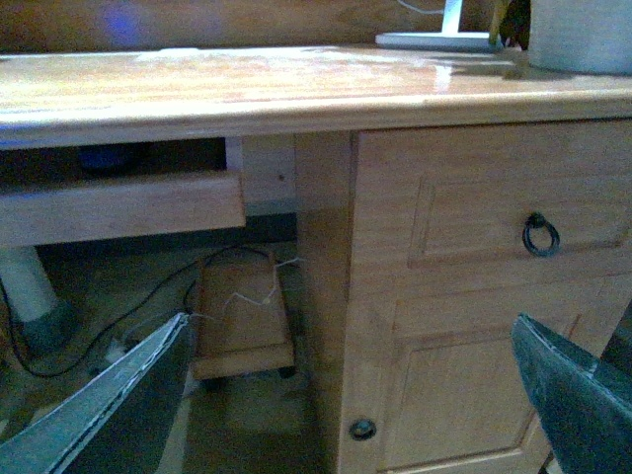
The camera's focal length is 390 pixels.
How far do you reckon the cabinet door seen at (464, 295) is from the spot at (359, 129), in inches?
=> Close to 9.6 in.
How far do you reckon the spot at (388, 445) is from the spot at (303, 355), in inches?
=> Close to 16.0 in.
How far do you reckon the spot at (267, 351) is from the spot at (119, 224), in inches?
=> Close to 25.2 in.
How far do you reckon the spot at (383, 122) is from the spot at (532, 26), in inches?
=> Close to 10.6 in.
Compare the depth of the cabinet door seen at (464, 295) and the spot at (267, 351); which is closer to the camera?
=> The cabinet door seen at (464, 295), it seems.
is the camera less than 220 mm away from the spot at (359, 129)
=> no
